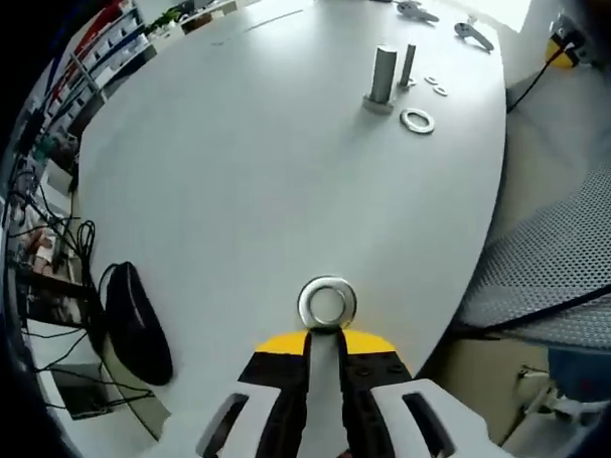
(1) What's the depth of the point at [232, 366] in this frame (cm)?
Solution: 12.3 cm.
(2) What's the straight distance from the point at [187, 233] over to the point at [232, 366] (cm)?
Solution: 11.3 cm.
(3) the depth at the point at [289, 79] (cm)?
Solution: 21.3 cm.
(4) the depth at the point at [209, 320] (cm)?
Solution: 13.7 cm.
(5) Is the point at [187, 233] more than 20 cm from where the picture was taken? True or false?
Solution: False.
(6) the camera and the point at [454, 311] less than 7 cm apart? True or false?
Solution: False.
